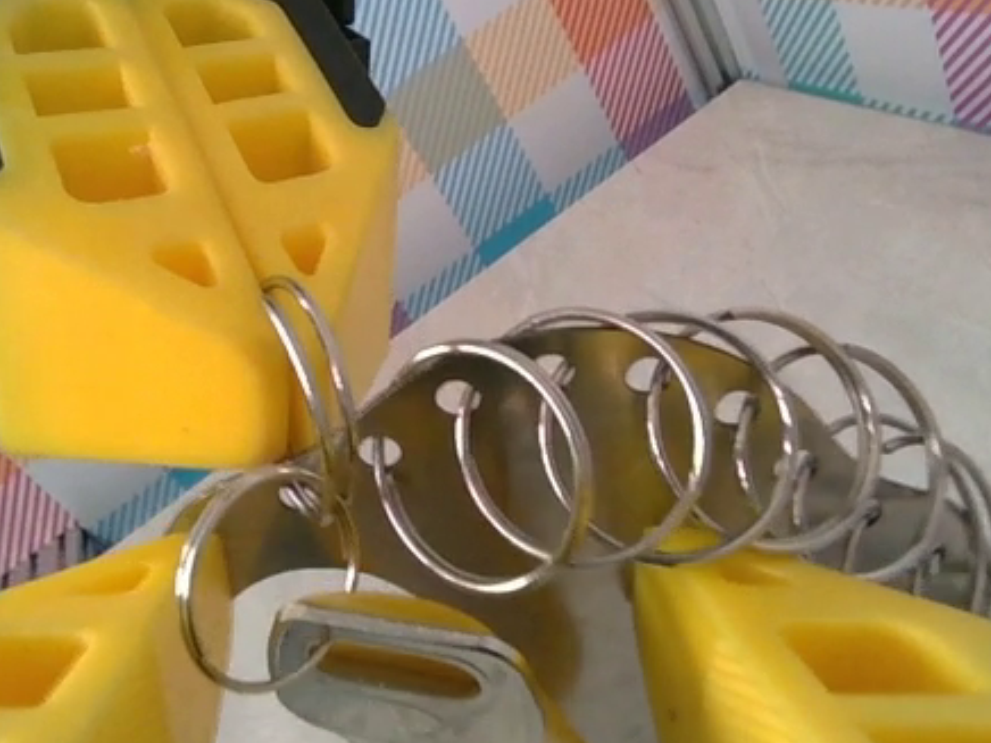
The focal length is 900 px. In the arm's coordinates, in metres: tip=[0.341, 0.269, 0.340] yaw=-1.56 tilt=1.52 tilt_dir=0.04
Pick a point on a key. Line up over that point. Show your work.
Key: pixel (432, 700)
Going straight down, the gripper lands at: (428, 576)
Gap right in the image ~ -0.002 m
Gap up in the image ~ -0.011 m
Image right, in the arm's axes = (cos(yaw), sin(yaw)) = (cos(-1.56), sin(-1.56)) = (0.011, -1.000)
Image up, in the arm's axes = (-sin(yaw), cos(yaw)) = (1.000, 0.011)
Move = gap right * image right + gap up * image up = -0.002 * (0.011, -1.000) + (-0.011) * (1.000, 0.011) = (-0.011, 0.002) m
Target = tip + move = (0.341, 0.269) + (-0.011, 0.002) = (0.330, 0.271) m
Distance to move = sqrt((-0.011)**2 + 0.002**2) = 0.011 m
Lined up before moving (within 0.02 m)? 0.011 < 0.02, so yes
